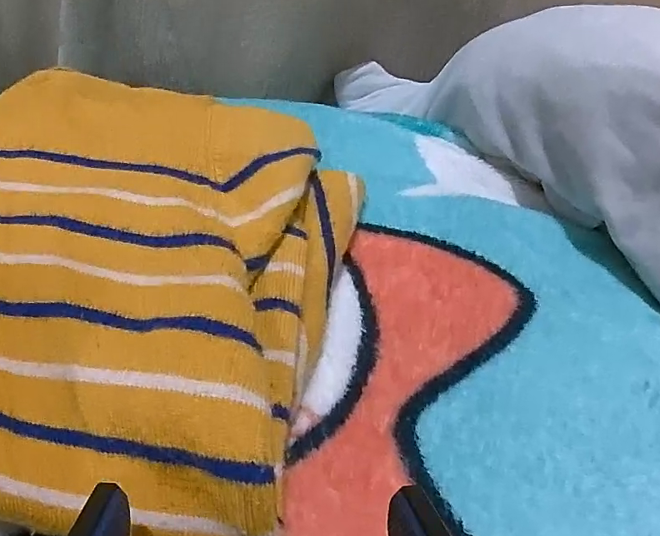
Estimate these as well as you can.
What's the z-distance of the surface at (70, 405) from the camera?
0.137 metres
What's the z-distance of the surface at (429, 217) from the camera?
0.294 metres
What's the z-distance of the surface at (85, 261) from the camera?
0.169 metres
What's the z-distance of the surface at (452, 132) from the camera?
0.362 metres
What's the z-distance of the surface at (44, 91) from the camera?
0.266 metres
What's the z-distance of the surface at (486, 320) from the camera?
0.241 metres
